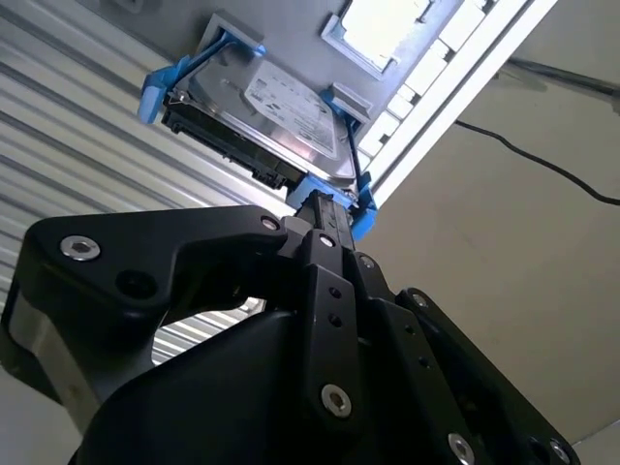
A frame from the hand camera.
Is the disk seen at (280, 111) or is the point at (586, 316) the farther one from the camera?
Answer:
My answer is the point at (586, 316).
Is the point at (167, 239) or is the point at (169, 39) the farther one from the camera?
Answer:
My answer is the point at (169, 39).
Is the point at (261, 221) or is the point at (596, 418) the farther one from the camera?
Answer:
My answer is the point at (596, 418).
Is the point at (487, 290) or is the point at (563, 168) the farther one from the camera?
Answer:
My answer is the point at (487, 290).
What is the direct line distance between the point at (596, 418) and the disk seen at (280, 111)?
Answer:
The distance is about 2775 mm.
If I drew a straight line from the point at (586, 316) to the point at (167, 239), how long would it be?
Answer:
~2097 mm
